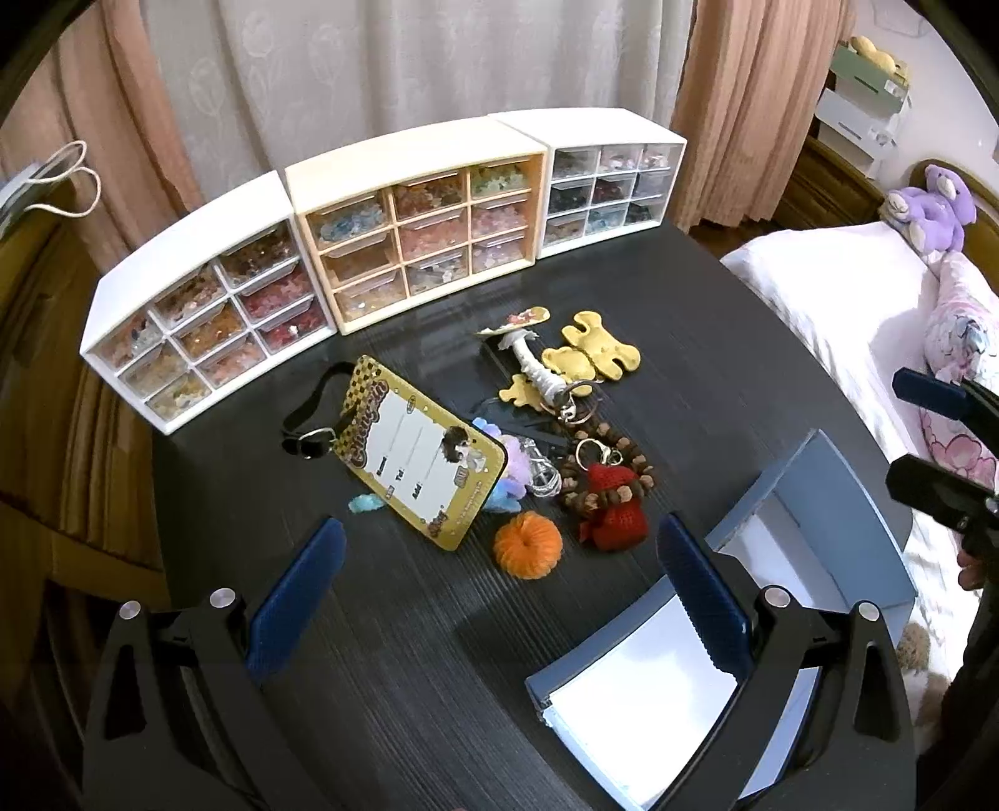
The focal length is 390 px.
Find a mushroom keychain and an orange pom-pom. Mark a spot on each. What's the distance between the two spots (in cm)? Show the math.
Mushroom keychain: at (524, 355), depth ≈ 26.2 cm
Orange pom-pom: at (527, 551), depth ≈ 18.7 cm
Gap across the image ≈ 11.0 cm
Depth gap = 26.2 - 18.7 = 7.5 cm
Distance = √(gap across the image² + depth gap²) = √(11.0² + 7.5²) = 13.3 cm
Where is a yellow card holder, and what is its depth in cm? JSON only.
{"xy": [418, 462], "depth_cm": 19.2}
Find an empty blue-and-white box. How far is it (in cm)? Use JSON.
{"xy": [805, 480], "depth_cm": 19.3}
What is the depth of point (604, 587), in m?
0.196
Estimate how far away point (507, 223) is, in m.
0.287
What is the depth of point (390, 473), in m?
0.202
